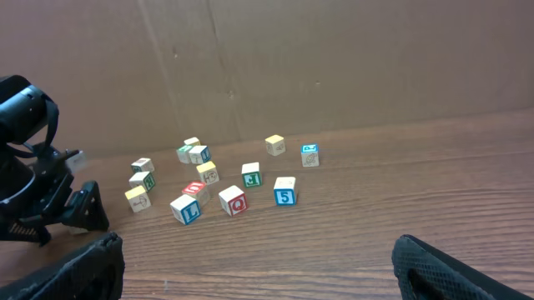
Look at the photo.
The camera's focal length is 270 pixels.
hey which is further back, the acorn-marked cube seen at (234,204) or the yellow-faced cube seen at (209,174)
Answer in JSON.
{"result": "yellow-faced cube"}
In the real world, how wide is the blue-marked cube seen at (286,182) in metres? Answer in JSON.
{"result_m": 0.032}
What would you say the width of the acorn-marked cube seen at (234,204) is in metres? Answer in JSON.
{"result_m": 0.038}
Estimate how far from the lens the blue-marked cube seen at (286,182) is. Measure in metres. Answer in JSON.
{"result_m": 0.403}
